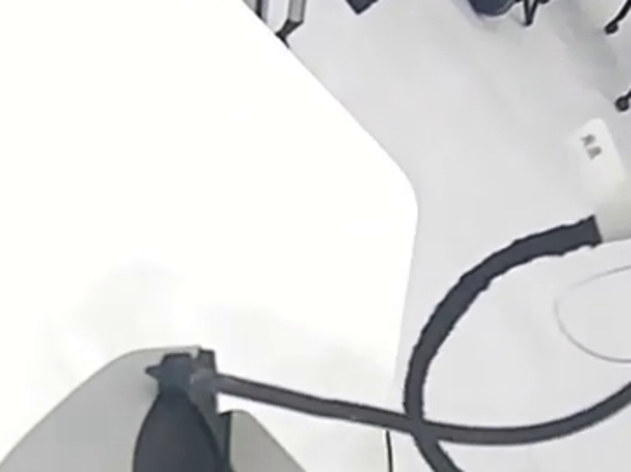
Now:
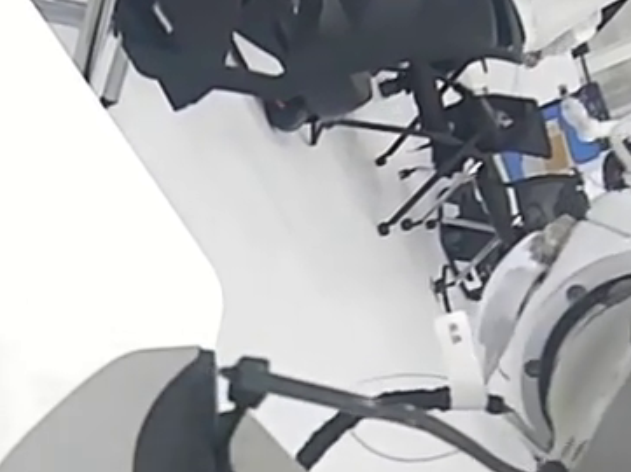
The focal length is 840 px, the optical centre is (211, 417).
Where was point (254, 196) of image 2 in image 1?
[470, 92]
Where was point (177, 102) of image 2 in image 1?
[359, 4]
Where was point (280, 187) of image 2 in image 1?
[499, 85]
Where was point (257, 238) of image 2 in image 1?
[479, 137]
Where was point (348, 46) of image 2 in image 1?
out of view
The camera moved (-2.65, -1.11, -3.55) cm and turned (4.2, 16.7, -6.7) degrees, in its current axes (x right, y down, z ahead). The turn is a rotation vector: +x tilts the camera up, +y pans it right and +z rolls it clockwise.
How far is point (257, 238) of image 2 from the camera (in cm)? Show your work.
Same point in image 1: (479, 137)
Lens distortion: small
Without the rotation = (479, 137) rotated by (-4.2, -16.7, 6.7) degrees = (248, 233)
Shift in x = 248 - 257 = -9 px, too small to triangulate
Estimated depth ≈ 272.3 cm
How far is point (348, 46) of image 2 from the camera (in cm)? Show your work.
Same point in image 1: out of view, so can't triangulate
Estimated depth ≈ 128.5 cm
